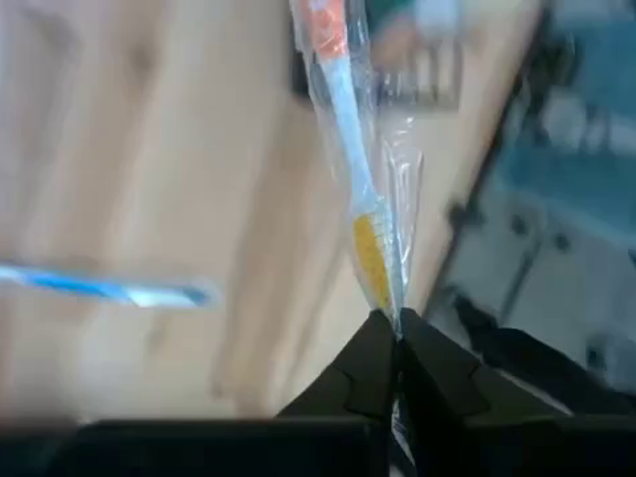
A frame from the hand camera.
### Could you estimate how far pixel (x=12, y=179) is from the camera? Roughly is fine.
27cm

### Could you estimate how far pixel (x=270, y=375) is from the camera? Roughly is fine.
41cm

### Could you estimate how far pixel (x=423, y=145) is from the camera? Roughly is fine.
41cm

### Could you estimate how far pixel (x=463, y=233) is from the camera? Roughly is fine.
47cm

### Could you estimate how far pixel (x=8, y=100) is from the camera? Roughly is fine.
26cm

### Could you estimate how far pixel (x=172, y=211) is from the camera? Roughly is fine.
32cm

